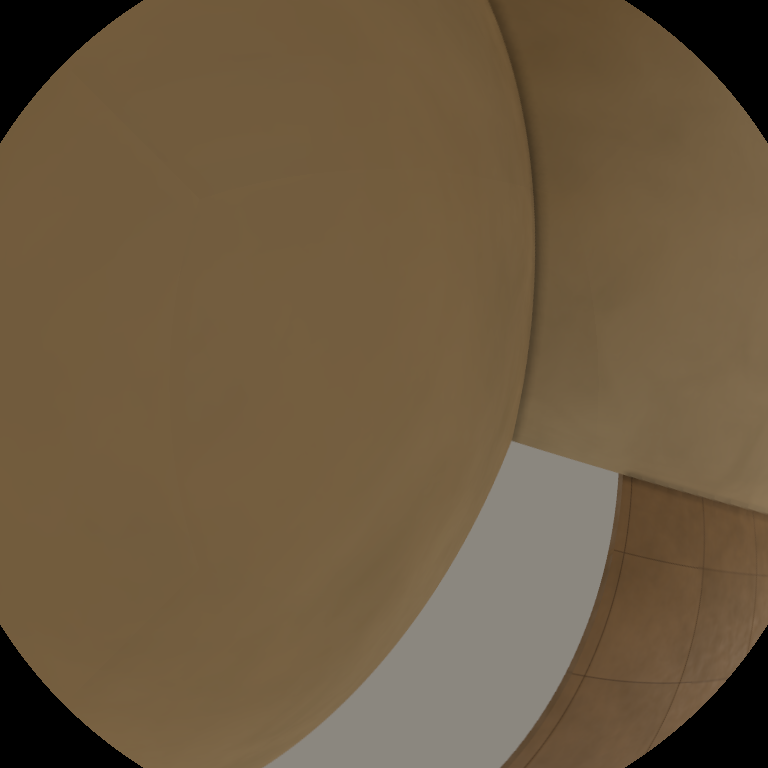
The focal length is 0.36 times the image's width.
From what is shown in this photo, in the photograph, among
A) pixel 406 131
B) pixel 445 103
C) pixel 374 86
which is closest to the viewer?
pixel 374 86

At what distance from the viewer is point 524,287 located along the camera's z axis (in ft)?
1.723

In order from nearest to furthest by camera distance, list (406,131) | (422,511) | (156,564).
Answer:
(156,564)
(406,131)
(422,511)

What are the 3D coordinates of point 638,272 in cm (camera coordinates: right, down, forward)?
(67.1, -29.4, 45.3)

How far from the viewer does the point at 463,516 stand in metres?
0.563

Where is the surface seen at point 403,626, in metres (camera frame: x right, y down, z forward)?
(0.049, 0.615, 0.499)

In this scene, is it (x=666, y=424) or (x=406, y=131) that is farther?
(x=666, y=424)

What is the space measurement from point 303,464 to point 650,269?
33.94 inches

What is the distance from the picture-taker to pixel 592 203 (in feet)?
1.433

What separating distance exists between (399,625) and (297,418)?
637 millimetres

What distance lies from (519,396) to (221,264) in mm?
972

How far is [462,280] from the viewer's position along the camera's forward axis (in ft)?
0.726

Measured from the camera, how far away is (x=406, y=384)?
181 mm

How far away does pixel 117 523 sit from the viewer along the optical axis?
1.97 inches

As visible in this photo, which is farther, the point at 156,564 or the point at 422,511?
the point at 422,511

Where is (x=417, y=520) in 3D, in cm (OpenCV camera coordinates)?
(3.8, 15.5, 28.3)

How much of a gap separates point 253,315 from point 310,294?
26 millimetres

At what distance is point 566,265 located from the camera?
0.585 m

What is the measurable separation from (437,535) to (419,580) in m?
0.121

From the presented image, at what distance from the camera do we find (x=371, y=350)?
0.466ft

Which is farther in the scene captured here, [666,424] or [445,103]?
[666,424]

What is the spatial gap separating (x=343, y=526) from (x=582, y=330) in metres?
0.834

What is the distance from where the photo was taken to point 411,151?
0.123 metres
